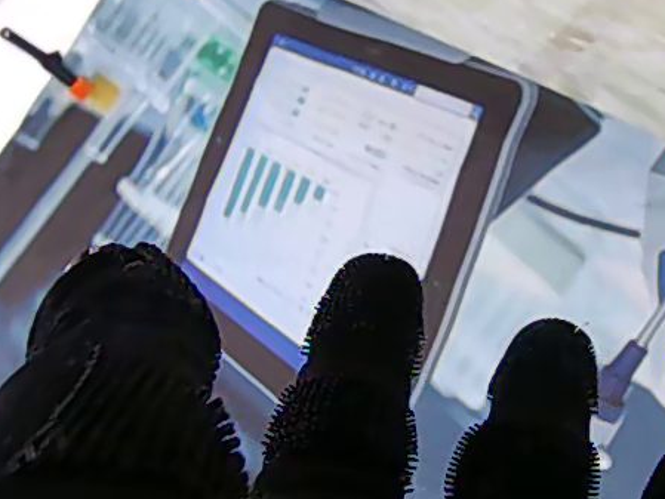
how far the spot at (369, 107) from the spot at (14, 350)
A) 40.3 inches
B) 19.9 inches
C) 9.8 inches
=> B
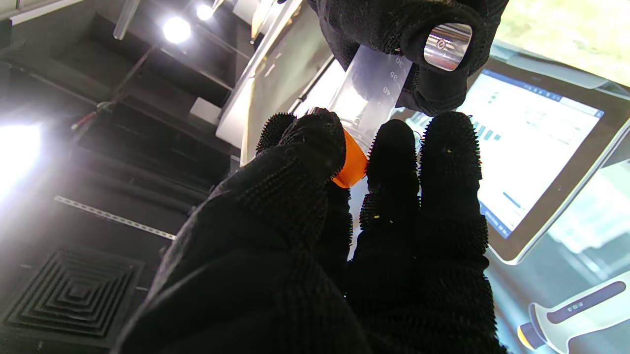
how far the spot at (89, 220) from the spot at (26, 208)
A) 1.8 inches
B) 7.1 inches
C) 3.6 inches
D) 14.1 inches
=> D
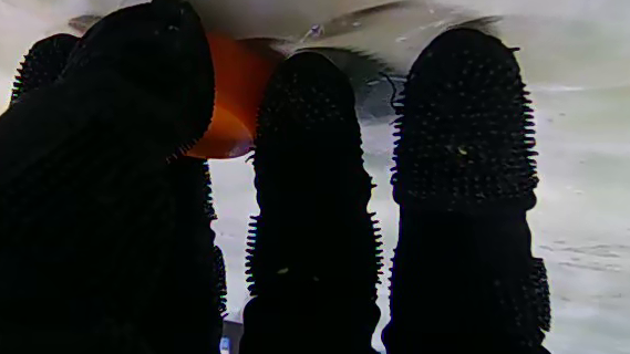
how far the spot at (537, 103) from the spot at (514, 94)
A) 0.6 inches
B) 1.2 inches
=> A
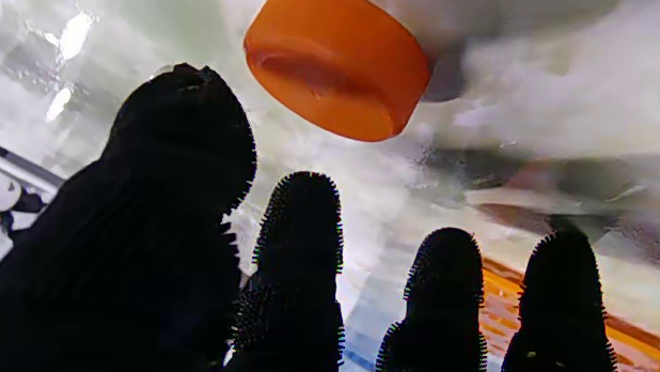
how far the spot at (91, 86) from the spot at (9, 163)
A) 61.4 inches
B) 34.0 inches
=> A
